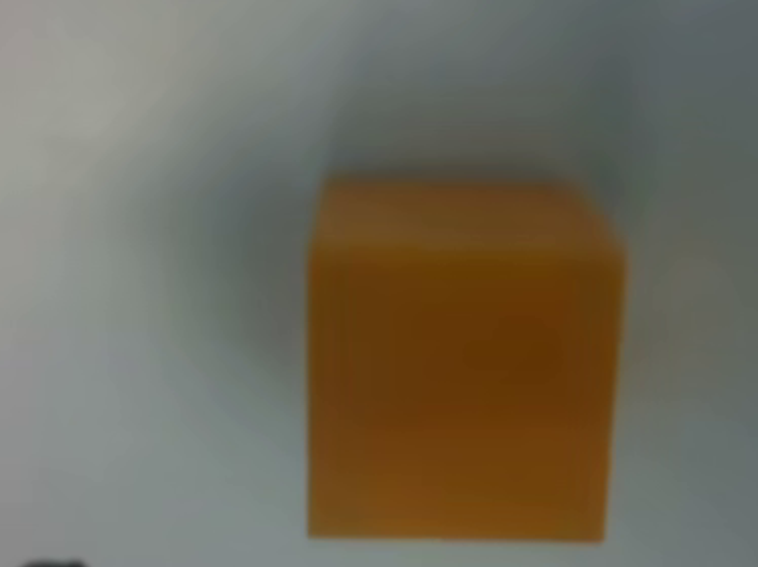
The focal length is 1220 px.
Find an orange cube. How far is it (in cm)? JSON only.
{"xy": [465, 300], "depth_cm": 14.7}
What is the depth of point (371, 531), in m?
0.155
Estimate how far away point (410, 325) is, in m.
0.148
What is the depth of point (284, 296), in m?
0.190
